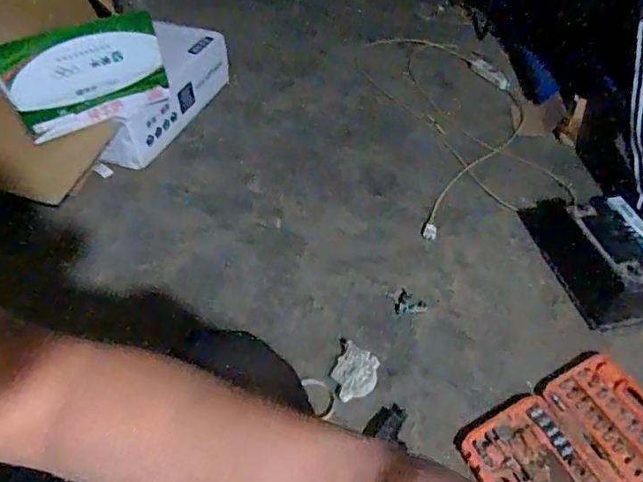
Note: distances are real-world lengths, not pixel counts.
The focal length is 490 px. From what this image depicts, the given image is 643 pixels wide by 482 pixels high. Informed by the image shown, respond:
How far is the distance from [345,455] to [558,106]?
5.093ft

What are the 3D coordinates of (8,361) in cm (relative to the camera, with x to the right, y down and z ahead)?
(-17.3, 6.5, 30.0)

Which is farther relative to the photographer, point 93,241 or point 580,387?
point 93,241

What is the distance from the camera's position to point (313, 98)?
1711mm

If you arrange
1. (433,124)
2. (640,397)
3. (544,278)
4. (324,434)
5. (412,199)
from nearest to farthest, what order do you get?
(324,434), (640,397), (544,278), (412,199), (433,124)

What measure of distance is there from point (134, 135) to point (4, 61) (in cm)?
32.2

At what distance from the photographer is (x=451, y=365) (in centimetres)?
101.3

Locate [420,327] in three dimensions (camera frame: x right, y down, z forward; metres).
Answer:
(0.218, 0.182, 1.067)

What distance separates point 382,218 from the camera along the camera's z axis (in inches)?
50.99

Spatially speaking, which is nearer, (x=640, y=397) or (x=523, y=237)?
(x=640, y=397)

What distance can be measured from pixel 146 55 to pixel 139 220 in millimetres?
411

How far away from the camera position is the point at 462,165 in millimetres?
1454

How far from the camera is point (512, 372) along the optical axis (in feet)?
3.275

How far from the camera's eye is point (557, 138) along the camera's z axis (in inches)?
58.37

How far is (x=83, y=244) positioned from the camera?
122.7 cm

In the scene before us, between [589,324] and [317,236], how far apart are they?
0.662m

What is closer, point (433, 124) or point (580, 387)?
point (580, 387)

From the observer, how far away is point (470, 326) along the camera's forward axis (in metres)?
1.072

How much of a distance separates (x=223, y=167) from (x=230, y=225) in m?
0.255

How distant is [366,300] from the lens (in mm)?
1111

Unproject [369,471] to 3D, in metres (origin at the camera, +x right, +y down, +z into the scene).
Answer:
(0.025, 0.114, 0.255)

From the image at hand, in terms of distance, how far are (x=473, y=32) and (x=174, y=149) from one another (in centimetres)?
117.7

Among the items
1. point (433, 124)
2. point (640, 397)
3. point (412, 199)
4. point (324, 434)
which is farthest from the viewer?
point (433, 124)
